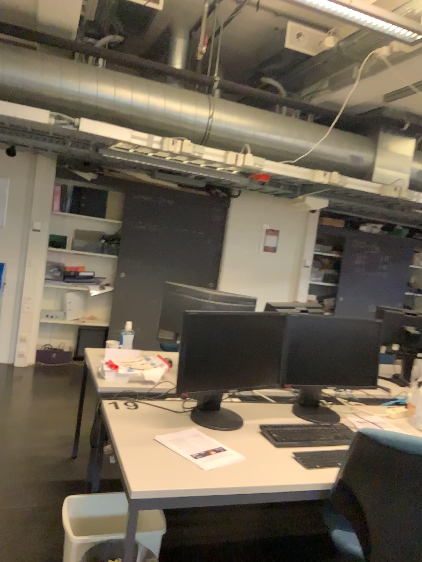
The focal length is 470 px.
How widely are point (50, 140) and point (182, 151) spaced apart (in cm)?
99

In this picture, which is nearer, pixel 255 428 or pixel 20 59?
pixel 255 428

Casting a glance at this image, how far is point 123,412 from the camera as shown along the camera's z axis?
207cm

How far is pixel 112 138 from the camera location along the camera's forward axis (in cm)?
318

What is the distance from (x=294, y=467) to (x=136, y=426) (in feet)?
2.12

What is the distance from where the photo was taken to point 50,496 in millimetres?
2611

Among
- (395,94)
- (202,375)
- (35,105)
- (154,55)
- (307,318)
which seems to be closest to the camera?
(202,375)

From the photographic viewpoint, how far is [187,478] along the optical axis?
1.54m

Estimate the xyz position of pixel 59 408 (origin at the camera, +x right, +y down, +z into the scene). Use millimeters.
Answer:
(-1262, 1068, 3912)

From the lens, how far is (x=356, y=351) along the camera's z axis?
7.86 feet

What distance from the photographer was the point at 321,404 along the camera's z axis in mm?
2551

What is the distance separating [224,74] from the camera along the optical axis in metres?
4.42

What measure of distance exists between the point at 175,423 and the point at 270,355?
53 cm

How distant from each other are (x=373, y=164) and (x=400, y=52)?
1.15 meters

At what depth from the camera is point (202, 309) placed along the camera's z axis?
2.15 metres

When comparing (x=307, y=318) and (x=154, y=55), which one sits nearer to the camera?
(x=307, y=318)

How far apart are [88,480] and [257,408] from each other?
91 centimetres

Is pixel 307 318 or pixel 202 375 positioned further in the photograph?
pixel 307 318

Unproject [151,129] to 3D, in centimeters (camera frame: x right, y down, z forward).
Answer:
(-43, -107, 336)

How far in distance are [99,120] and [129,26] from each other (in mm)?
1524

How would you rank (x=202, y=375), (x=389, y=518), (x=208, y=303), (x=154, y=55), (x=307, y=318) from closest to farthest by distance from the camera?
(x=389, y=518)
(x=202, y=375)
(x=307, y=318)
(x=208, y=303)
(x=154, y=55)

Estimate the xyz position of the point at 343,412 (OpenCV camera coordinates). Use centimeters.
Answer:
(69, 70, 249)

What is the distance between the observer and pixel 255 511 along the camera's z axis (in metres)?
2.71
